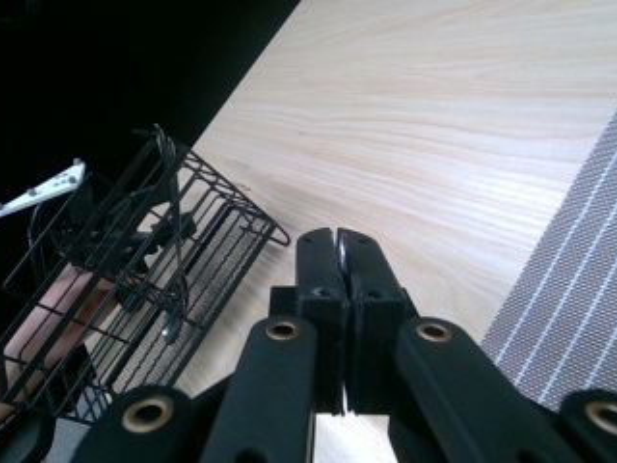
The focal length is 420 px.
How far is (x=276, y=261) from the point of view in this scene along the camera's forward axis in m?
0.37

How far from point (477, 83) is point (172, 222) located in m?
0.28

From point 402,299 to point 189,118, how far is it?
3.915 ft

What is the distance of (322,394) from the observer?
8.2cm

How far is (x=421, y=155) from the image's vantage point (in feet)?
1.09

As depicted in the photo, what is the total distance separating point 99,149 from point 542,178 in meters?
1.07

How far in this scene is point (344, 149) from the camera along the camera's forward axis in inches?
15.60

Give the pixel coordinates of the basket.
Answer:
(143, 280)

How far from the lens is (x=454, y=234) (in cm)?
27.8

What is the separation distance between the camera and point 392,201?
326 mm

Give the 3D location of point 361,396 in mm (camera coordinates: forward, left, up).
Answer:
(81, -10, -32)

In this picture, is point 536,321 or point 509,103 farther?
point 509,103

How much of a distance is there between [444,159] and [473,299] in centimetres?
11.7

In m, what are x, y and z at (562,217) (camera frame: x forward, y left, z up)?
(0.242, -0.143, 0.008)

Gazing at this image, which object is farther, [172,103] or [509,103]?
[172,103]

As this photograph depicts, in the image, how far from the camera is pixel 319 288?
0.269 feet

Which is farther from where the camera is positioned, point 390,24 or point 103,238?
point 390,24

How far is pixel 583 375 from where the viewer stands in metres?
0.20
